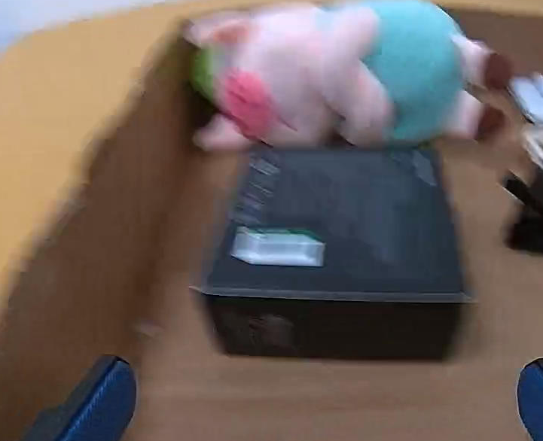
(1) Say whether pixel (41, 203) sits closer to the lens than pixel (280, 317) does. Return a boolean.
Solution: false
(2) Would you say pixel (313, 318) sits under 0.13 metres away from the camera? Return a boolean.
Solution: false
(3) Depth to pixel (141, 390), please. (in m)
Solution: 0.18
